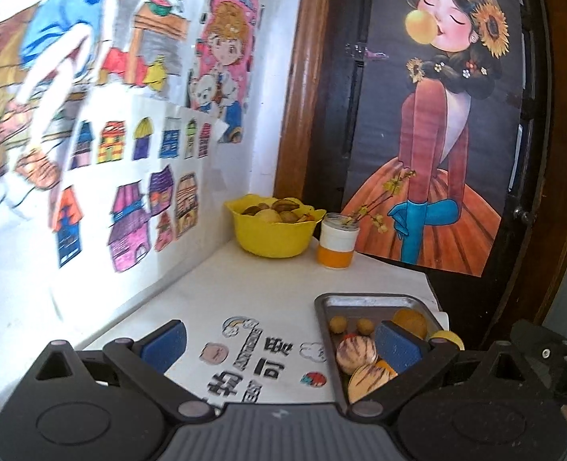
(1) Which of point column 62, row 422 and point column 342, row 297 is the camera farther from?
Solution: I think point column 342, row 297.
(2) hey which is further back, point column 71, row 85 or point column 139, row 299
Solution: Point column 139, row 299 is farther.
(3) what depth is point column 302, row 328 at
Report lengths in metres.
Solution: That's 0.416 metres.
